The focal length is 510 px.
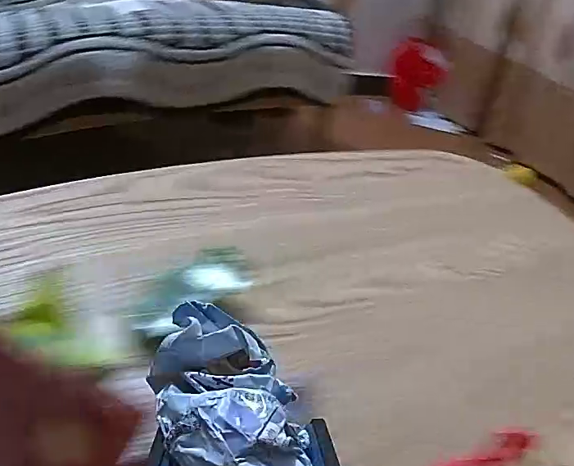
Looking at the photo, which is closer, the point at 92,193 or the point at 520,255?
the point at 92,193

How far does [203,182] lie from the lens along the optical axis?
45.8cm

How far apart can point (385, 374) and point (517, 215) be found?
0.328m

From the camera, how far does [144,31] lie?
3.101ft

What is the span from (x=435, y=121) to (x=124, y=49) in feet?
5.613

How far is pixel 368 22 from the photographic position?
2.211m

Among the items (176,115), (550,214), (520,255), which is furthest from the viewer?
(176,115)

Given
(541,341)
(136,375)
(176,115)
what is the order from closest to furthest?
(136,375) < (541,341) < (176,115)

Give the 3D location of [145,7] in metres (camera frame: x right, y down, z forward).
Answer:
(-0.297, -0.511, 1.014)

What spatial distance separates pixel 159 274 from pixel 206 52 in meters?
0.792

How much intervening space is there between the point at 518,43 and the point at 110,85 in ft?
5.828

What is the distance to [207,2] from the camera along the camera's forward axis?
3.712ft

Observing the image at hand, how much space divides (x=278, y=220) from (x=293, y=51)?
2.690 feet

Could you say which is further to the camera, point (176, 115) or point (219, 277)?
point (176, 115)

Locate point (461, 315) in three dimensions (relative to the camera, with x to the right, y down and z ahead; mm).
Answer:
(133, 59, 362)

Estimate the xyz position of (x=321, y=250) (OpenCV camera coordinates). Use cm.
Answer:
(2.7, 1.3, 39.9)

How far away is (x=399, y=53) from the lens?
2366 mm

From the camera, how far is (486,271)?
420mm

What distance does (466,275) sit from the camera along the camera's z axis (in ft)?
1.340

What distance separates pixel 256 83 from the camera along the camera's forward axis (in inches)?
44.00

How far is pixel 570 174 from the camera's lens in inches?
73.52

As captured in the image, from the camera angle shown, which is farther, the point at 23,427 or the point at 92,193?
the point at 92,193

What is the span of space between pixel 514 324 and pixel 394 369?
0.428 feet
